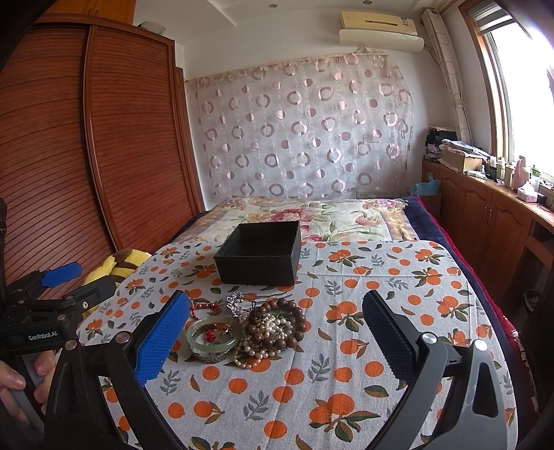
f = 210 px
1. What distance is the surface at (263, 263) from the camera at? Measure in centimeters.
~31.8 centimeters
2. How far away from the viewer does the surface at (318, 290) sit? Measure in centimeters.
~31.1 centimeters
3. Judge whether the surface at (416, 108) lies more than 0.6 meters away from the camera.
yes
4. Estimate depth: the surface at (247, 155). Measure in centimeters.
~215.1 centimeters
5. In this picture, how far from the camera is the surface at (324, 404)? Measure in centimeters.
~15.5 centimeters
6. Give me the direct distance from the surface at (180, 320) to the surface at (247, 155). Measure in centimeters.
~224.7 centimeters
